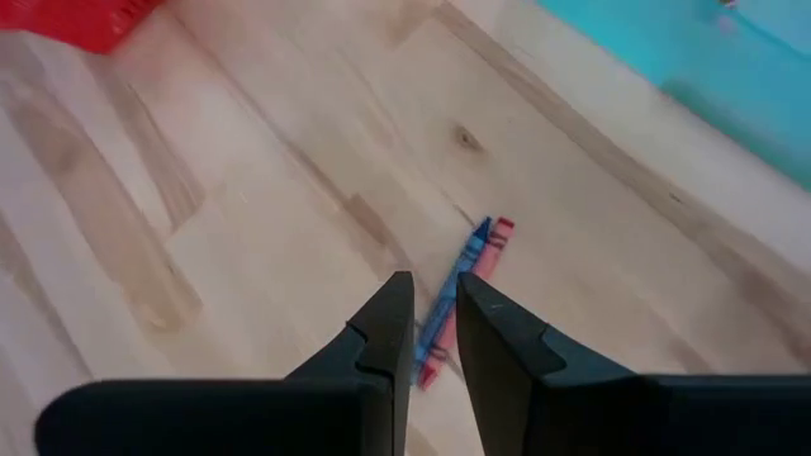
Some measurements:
[request] From the camera's view, does the gripper sit left or right of the blue crayon at (474, 246)?
[reply] Left.
[request] Straight-line check: does the pink crayon at (502, 232) lie more than 24cm from the fingertips?
[reply] No.
